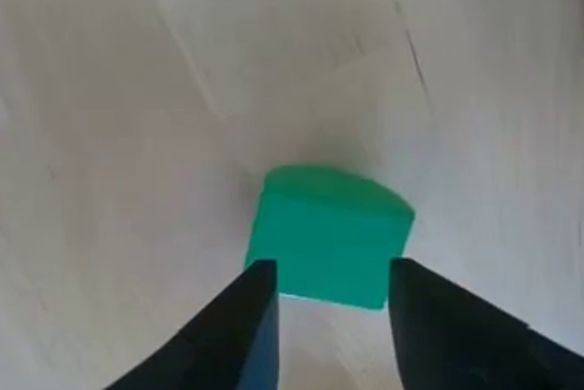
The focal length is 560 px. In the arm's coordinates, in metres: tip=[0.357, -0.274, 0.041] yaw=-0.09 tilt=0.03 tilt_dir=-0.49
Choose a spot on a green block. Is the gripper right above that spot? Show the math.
Green block: at (334, 218)
Where the gripper would land: (317, 225)
Error right in the picture ~ 0.004 m
Error up in the picture ~ 0.001 m
Picture right, in the arm's axes = (cos(yaw), sin(yaw)) = (cos(-0.09), sin(-0.09)) = (0.996, -0.090)
Picture up, in the arm's axes = (-sin(yaw), cos(yaw)) = (0.090, 0.996)
Move = error right * picture right + error up * picture up = 0.004 * (0.996, -0.090) + 0.001 * (0.090, 0.996) = (0.004, 0.001) m
Target = tip + move = (0.357, -0.274) + (0.004, 0.001) = (0.361, -0.273) m
Length of the move = sqrt(0.004**2 + 0.001**2) = 0.004 m
Lined up (within 0.02 m)? 0.004 < 0.02, so yes
